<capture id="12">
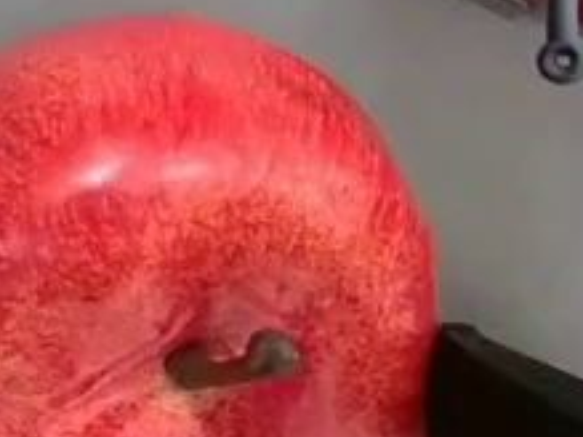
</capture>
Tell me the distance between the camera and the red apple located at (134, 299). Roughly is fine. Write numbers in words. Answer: Nine centimetres.
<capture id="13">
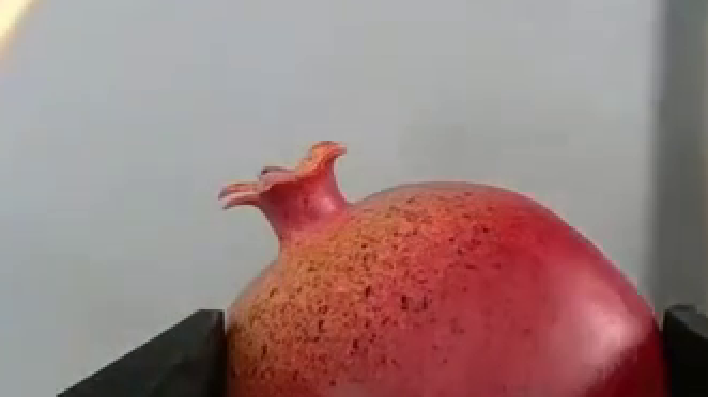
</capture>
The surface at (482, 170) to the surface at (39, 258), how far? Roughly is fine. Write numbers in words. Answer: Fifteen centimetres.
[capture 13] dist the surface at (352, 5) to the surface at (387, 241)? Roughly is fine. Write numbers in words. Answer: Twenty centimetres.
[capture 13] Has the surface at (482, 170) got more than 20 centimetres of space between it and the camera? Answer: Yes.
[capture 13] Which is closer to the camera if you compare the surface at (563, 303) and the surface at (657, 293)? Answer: The surface at (563, 303).
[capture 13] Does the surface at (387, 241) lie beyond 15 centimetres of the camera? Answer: No.
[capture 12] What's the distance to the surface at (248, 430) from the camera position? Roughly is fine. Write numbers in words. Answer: Ten centimetres.
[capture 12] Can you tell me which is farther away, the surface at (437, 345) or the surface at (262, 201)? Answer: The surface at (437, 345).
